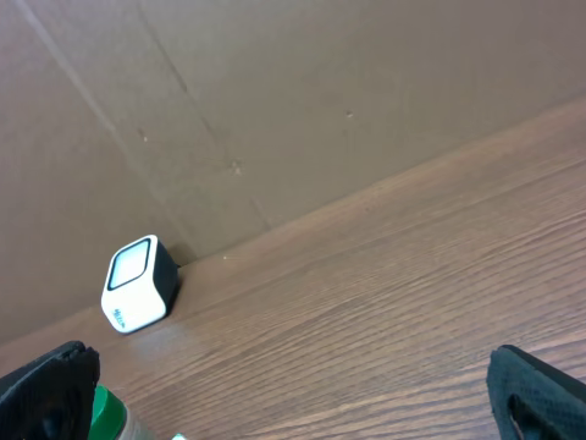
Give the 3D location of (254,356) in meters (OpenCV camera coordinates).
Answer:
(-0.039, 0.140, 0.409)

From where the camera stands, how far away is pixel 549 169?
0.434m

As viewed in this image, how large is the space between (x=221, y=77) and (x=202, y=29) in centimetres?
6.6

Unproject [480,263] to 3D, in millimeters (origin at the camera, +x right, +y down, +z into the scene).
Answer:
(175, 41, 365)

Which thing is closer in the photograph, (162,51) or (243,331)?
(243,331)

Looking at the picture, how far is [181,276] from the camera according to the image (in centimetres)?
68.3

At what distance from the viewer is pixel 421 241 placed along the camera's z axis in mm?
437

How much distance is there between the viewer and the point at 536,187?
0.419 meters

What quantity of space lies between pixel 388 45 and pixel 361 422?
0.462m

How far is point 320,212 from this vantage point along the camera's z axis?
63.3cm

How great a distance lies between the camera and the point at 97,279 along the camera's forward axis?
29.77 inches

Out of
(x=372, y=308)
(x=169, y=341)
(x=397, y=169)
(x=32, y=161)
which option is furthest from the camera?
(x=32, y=161)

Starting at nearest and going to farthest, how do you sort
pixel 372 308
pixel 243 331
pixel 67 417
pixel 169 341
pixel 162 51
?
1. pixel 67 417
2. pixel 372 308
3. pixel 243 331
4. pixel 169 341
5. pixel 162 51

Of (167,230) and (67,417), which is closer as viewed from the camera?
(67,417)

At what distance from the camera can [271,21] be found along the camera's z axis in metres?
0.529

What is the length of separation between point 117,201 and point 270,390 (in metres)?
0.458

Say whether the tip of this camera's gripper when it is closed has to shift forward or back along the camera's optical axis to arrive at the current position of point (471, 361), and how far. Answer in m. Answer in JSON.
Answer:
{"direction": "forward", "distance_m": 0.190}

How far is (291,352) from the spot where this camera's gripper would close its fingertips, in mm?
308

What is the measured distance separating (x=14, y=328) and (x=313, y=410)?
797mm

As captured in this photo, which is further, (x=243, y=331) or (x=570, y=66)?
(x=570, y=66)

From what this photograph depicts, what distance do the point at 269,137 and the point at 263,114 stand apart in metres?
0.036

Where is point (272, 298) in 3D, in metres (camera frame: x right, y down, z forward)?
(-0.024, 0.096, 0.486)

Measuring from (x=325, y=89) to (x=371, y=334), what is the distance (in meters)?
0.358

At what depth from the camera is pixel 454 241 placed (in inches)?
16.10

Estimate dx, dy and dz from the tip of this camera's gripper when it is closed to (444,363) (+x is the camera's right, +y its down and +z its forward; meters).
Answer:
(0.113, 0.073, 0.200)

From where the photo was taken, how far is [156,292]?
0.563 metres

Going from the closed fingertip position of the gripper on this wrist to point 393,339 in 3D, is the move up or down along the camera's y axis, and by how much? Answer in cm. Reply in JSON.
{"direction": "down", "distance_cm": 6.8}
